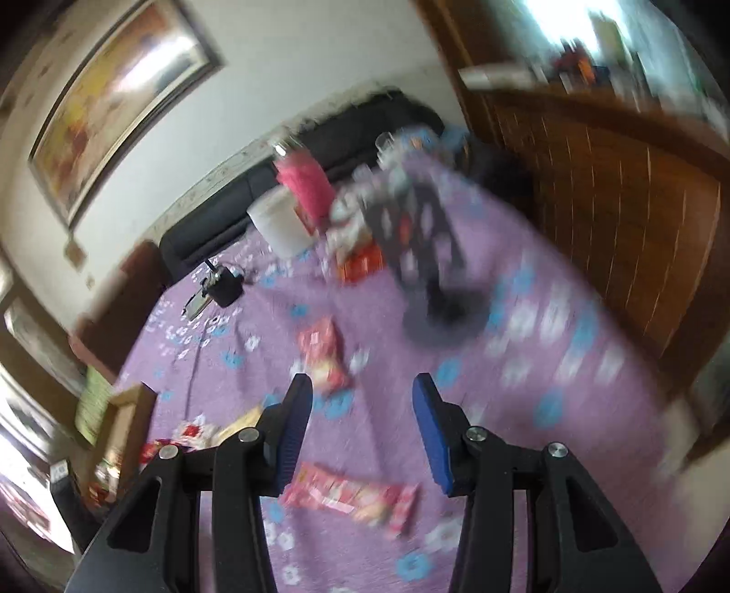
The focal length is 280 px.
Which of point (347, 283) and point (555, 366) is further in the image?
point (347, 283)

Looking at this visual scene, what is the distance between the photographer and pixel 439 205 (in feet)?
0.644

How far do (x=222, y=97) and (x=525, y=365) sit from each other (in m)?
1.875

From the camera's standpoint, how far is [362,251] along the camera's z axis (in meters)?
0.356

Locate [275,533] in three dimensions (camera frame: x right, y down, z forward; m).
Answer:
(-0.070, 0.184, 0.163)

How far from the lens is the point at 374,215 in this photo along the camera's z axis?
0.200m

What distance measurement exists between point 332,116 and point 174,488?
1686 millimetres

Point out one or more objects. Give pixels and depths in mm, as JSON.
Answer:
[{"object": "pink snack pack", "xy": [351, 497], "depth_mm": 155}]

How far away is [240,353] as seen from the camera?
34.4 cm

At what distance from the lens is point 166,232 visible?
1.516 meters

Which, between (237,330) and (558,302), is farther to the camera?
(237,330)

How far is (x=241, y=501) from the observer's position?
0.163ft

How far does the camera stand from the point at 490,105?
0.871m

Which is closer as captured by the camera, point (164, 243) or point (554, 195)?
point (554, 195)

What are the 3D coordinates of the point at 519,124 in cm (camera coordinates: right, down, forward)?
(57.5, -66.7, 74.5)

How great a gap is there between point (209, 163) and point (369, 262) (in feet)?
5.512

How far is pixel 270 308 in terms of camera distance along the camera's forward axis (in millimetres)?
378

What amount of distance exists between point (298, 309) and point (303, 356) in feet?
0.264
